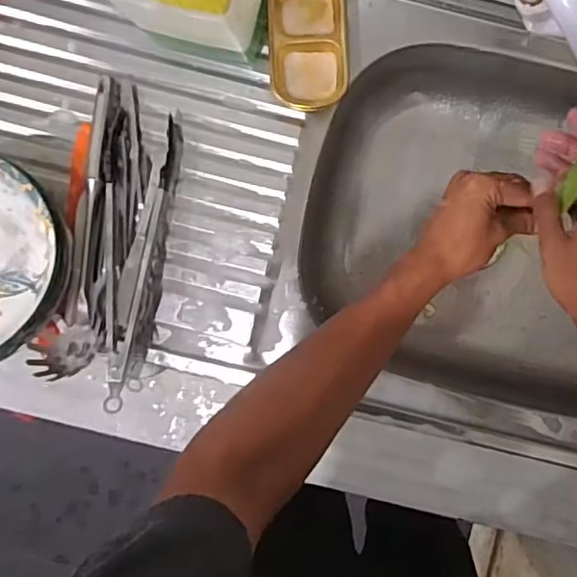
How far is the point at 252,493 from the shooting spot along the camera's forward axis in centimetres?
43.2

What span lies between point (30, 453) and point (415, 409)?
124.8cm

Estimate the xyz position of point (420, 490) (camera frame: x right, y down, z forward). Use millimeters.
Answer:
(152, 228, 661)

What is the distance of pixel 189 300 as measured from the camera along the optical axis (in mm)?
692

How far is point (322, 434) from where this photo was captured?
47.1 centimetres

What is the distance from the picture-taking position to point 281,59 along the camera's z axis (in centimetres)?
64.4

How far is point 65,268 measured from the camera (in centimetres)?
68.1

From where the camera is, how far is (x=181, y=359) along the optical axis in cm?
69.8

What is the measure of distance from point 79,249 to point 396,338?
378 mm

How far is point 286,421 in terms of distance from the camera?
0.437m

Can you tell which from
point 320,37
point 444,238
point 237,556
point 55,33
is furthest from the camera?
point 55,33

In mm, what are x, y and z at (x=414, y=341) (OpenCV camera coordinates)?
(165, 68, 746)

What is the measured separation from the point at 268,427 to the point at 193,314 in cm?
28.8

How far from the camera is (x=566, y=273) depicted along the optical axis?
437 millimetres

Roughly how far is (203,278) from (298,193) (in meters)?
0.145

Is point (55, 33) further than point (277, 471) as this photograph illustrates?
Yes

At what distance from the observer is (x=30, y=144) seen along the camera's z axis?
712mm

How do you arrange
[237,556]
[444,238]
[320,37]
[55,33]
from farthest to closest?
[55,33], [320,37], [444,238], [237,556]

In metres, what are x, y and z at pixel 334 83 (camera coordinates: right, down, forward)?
(0.053, -0.228, 0.641)

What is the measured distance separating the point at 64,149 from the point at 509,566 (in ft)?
3.903

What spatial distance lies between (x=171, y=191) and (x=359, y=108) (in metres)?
0.250

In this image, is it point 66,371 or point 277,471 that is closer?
point 277,471
